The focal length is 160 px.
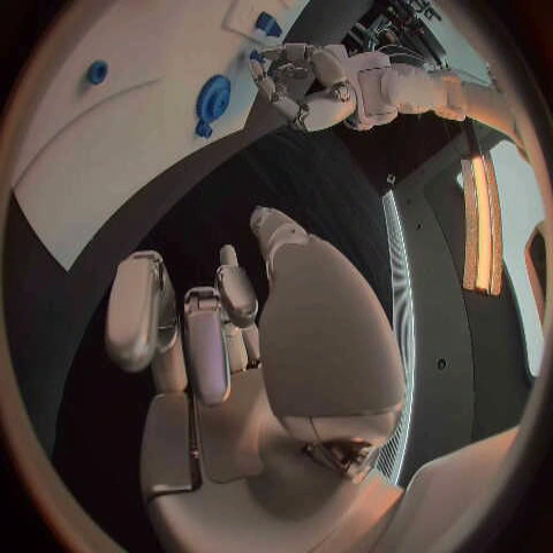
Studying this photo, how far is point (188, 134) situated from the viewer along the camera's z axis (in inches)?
6.60
